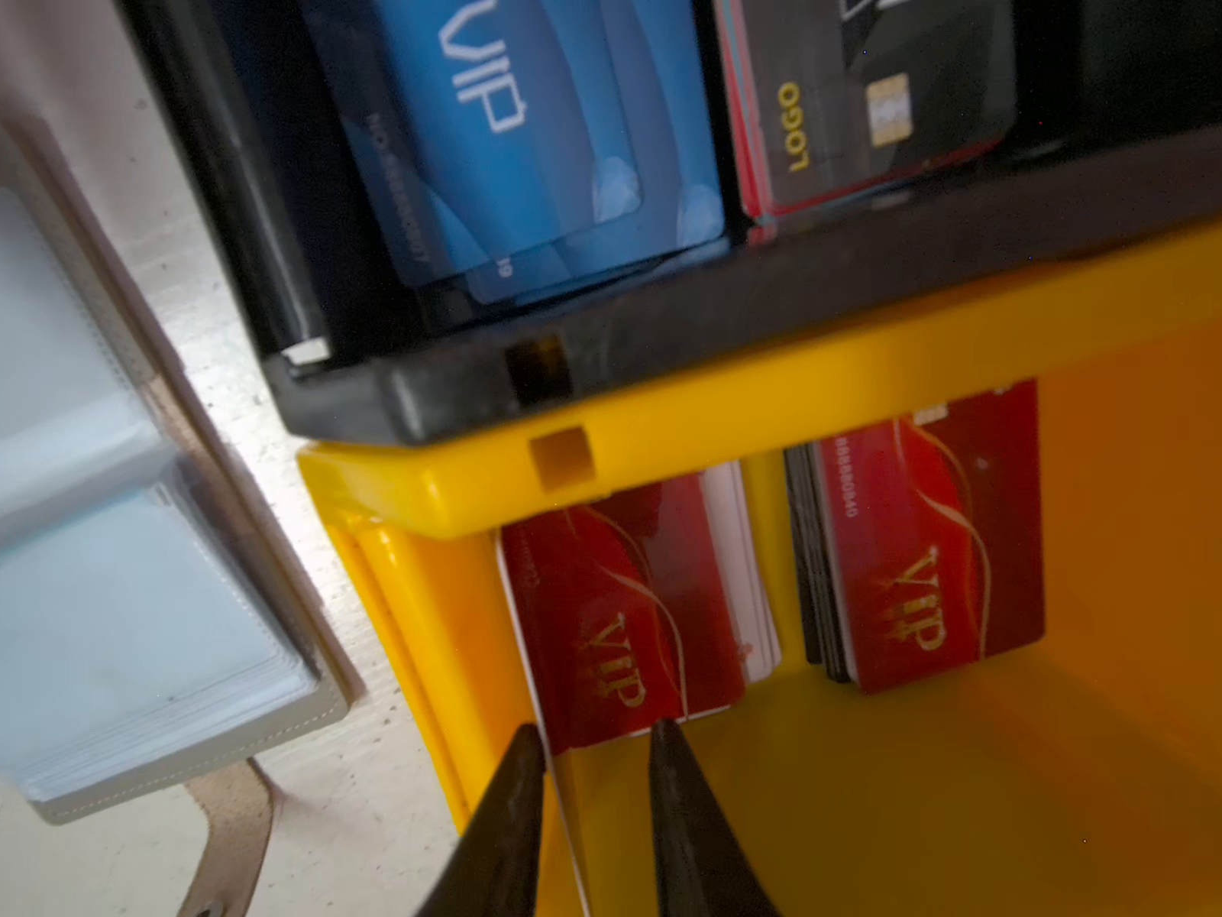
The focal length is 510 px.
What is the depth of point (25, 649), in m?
0.14
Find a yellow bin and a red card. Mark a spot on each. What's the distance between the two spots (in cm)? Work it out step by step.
Yellow bin: at (1128, 769), depth ≈ 11.3 cm
Red card: at (935, 485), depth ≈ 12.9 cm
Difference in the image plane ≈ 6.6 cm
Depth difference = 12.9 - 11.3 = 1.6 cm
Straight-line distance = √(difference in the image plane² + depth difference²) = √(6.6² + 1.6²) = 6.8 cm
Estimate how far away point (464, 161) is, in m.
0.10
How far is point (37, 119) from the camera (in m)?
0.12
